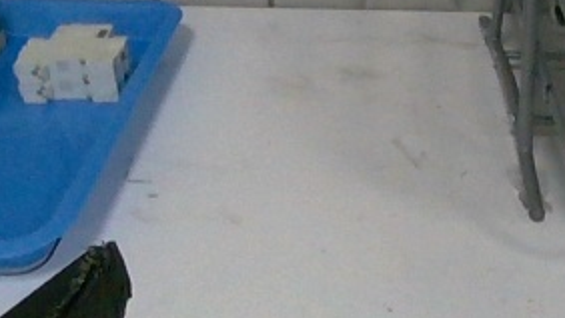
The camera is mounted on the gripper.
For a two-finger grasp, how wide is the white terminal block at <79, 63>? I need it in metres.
My estimate is 0.083 m.

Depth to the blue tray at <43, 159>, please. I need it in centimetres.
It's 54.9 cm away.

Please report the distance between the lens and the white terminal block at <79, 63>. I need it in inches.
Maybe 23.4 in.

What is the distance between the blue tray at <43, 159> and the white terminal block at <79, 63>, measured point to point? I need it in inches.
3.2 in

